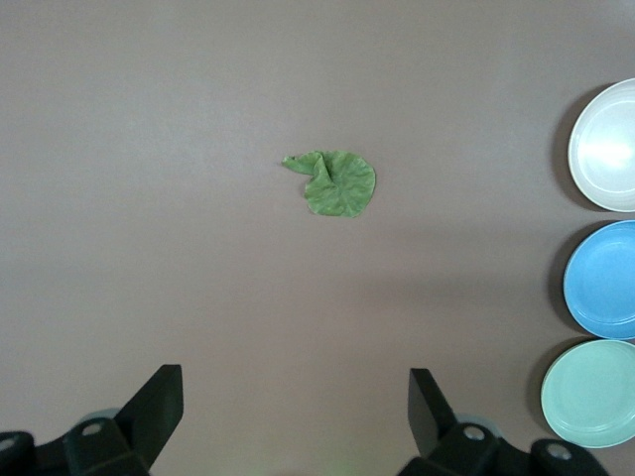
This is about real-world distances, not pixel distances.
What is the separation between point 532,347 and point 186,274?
60.1 cm

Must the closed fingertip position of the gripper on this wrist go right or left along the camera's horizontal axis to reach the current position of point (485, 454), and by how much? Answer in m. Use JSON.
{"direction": "right", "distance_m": 0.052}

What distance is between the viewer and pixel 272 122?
1.972 feet

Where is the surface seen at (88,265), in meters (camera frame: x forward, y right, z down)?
(0.641, -0.389, 0.039)

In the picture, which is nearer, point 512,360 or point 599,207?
point 599,207

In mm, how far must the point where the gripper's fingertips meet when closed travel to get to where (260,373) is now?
538

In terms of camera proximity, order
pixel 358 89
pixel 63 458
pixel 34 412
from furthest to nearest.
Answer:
pixel 34 412, pixel 358 89, pixel 63 458

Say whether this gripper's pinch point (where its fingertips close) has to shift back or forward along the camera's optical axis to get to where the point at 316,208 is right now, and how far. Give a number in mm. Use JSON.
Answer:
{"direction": "forward", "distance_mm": 456}

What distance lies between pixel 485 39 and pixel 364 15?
187 mm

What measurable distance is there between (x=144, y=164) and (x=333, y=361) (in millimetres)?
453

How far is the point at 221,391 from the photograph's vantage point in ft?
2.212

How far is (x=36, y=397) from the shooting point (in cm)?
68.1

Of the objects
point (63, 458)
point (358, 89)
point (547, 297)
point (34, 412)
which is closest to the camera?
point (63, 458)

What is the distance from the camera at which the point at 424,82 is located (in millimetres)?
589

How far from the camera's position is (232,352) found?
0.662 metres

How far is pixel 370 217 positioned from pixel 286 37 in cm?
30.6

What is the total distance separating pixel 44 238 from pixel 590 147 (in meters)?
0.892

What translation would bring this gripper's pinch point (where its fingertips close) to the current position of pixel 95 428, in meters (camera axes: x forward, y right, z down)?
(-0.060, -0.051, -0.011)

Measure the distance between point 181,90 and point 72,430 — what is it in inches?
23.12

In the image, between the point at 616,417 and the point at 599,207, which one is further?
the point at 616,417

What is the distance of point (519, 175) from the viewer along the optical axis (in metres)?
0.609

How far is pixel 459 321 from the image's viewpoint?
64.8 cm

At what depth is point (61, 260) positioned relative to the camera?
64.1cm

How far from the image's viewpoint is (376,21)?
576 mm

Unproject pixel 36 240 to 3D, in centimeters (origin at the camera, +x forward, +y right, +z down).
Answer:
(63.6, -47.4, -0.3)

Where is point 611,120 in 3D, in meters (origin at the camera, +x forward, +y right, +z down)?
(0.585, 0.446, -0.187)

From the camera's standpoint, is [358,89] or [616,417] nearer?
[358,89]
